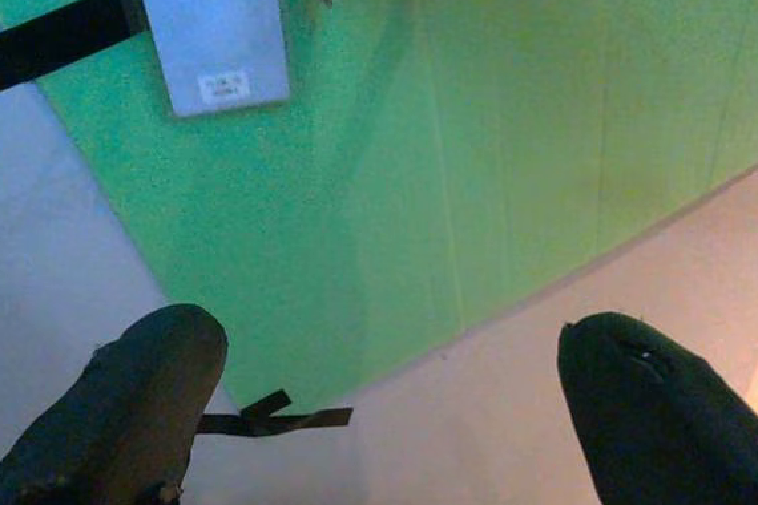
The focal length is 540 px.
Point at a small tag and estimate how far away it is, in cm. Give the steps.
Position in the image: (226, 87)
Endpoints: (200, 91), (249, 84)
Apparent size = √((249 - 200)² + (91 - 84)²) = 49 px
Physical size ≈ 2.0 cm
Distance from the camera = focal length · physical size / apparent size = 540 · 2.0 / 49 = 22.0 cm
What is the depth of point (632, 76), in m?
0.329
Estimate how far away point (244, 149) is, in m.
0.244
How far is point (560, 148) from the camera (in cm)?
33.4
